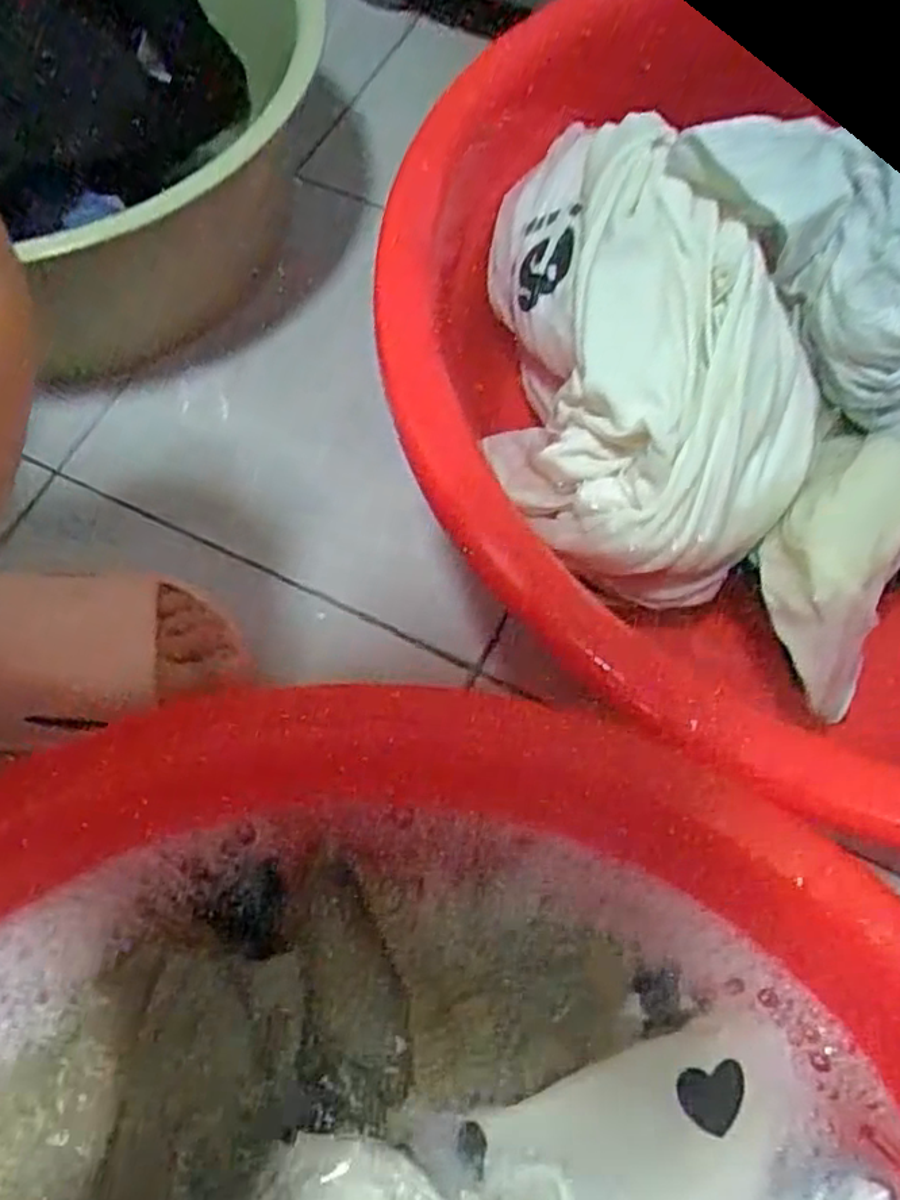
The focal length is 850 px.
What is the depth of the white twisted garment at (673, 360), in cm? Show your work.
Endpoints: (651, 113), (651, 608)
Real size: about 22.8 cm
Apparent size = 608 - 113 = 495 px
Distance from the camera = focal length * real size / apparent size = 850 * 22.8 / 495 = 39.2 cm
